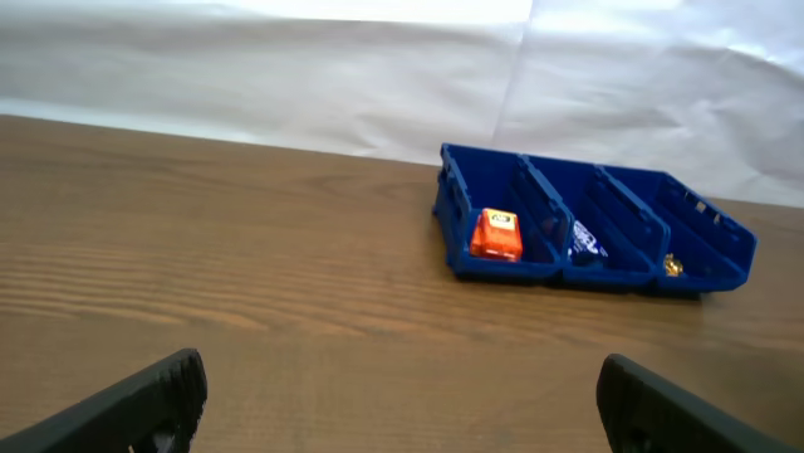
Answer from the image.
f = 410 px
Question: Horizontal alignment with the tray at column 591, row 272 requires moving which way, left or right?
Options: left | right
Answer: right

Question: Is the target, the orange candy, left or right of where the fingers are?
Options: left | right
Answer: right

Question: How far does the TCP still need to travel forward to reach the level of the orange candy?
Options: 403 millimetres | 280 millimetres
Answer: 280 millimetres

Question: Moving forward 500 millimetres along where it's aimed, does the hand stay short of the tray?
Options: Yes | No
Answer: No

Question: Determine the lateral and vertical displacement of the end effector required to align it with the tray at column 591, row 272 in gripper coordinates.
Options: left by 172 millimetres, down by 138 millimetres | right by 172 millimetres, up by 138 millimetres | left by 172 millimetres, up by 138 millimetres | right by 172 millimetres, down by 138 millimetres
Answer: right by 172 millimetres, down by 138 millimetres

